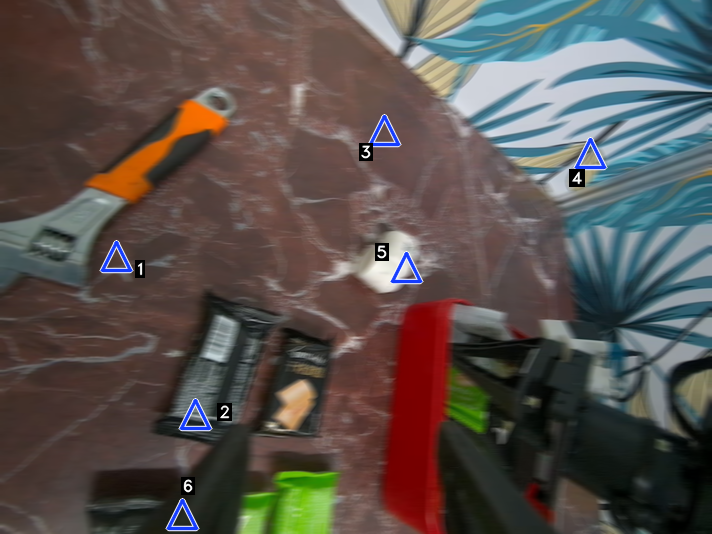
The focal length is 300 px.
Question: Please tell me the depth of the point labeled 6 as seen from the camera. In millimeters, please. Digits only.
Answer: 59

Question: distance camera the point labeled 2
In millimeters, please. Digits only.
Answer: 179

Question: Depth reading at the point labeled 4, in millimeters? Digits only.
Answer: 608

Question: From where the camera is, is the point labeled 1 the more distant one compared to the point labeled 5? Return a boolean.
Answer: False

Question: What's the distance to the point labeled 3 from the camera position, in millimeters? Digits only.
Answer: 367

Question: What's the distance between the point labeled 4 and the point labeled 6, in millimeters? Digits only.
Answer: 780

